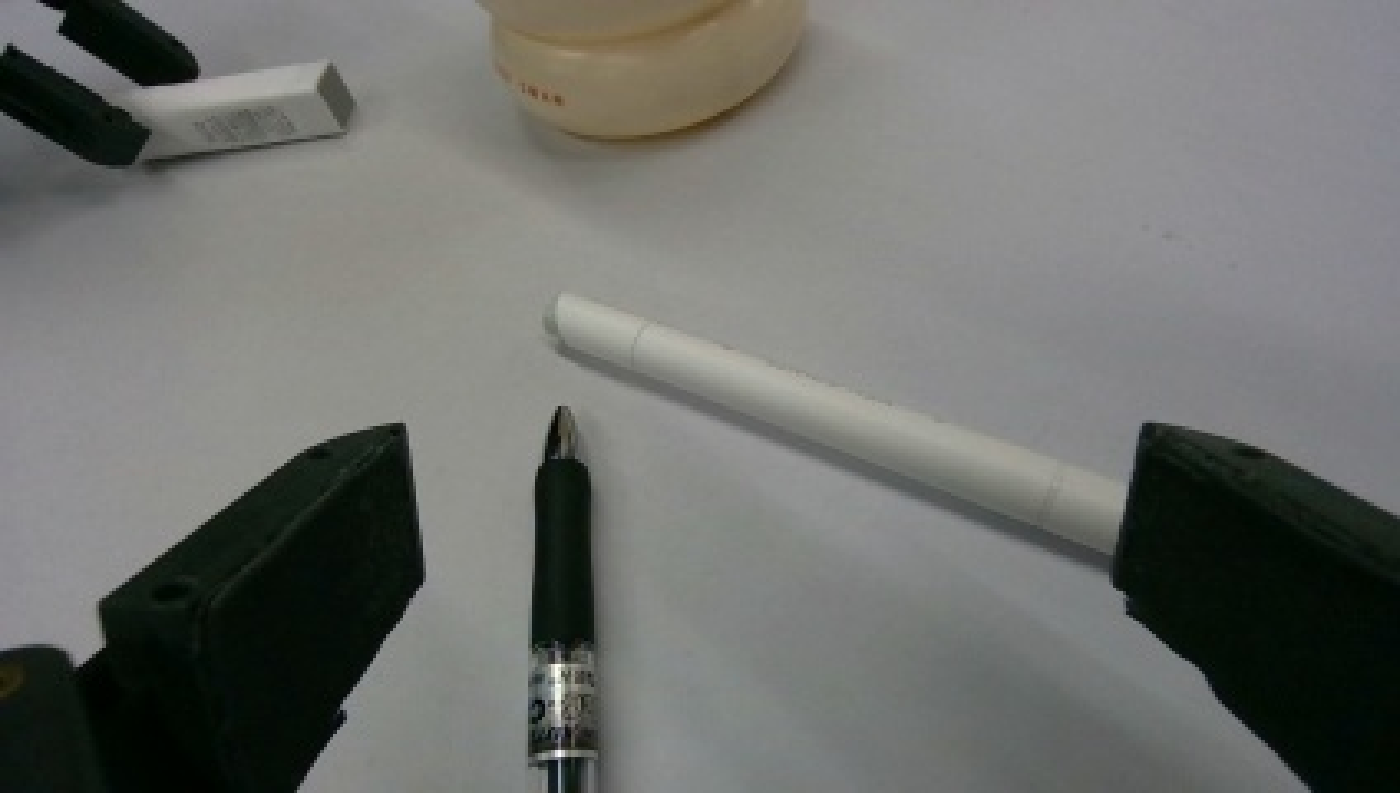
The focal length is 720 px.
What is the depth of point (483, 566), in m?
0.150
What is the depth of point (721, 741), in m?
0.122
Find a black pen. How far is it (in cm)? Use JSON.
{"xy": [562, 755], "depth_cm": 11.7}
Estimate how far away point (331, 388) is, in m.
0.188
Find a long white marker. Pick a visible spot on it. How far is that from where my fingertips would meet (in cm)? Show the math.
Where the fingertips would meet: pixel (755, 438), depth ≈ 11.2 cm
Long white marker: pixel (1058, 497), depth ≈ 12.6 cm
Forward = object depth - fingertip depth = 12.6 - 11.2 = 1.4 cm
Right of the fingertips ≈ 5.4 cm
Down from the fingertips ≈ 1.1 cm
Straight-line distance = √(forward² + right² + down²) = √(1.4² + 5.4² + 1.1²) = 5.7 cm
